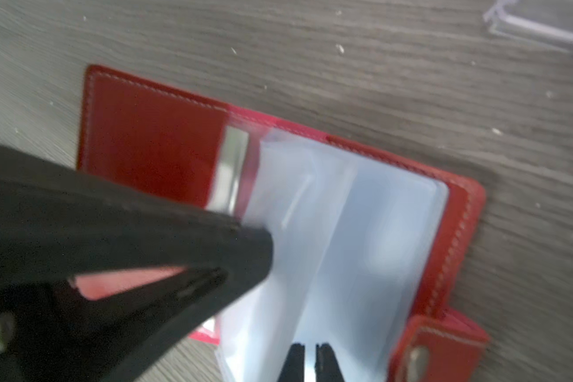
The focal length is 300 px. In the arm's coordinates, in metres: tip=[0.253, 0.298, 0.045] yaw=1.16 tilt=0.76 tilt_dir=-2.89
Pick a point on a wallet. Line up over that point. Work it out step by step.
Wallet: pixel (380, 313)
Spot straight below the gripper: (335, 336)
Error right in the picture ≈ 0.018 m
Error up in the picture ≈ 0.010 m
Picture right, in the arm's axes = (cos(yaw), sin(yaw)) = (cos(1.16), sin(1.16)) = (0.399, 0.917)
Picture up, in the arm's axes = (-sin(yaw), cos(yaw)) = (-0.917, 0.399)
Move = error right × picture right + error up × picture up = 0.018 × (0.399, 0.917) + 0.010 × (-0.917, 0.399) = (-0.002, 0.020) m
Target = tip + move = (0.253, 0.298) + (-0.002, 0.020) = (0.251, 0.318) m
Length of the move = √((-0.002)² + 0.020²) = 0.02010 m
Already lined up (within 0.02 m)? 0.02010 ≥ 0.02, so no
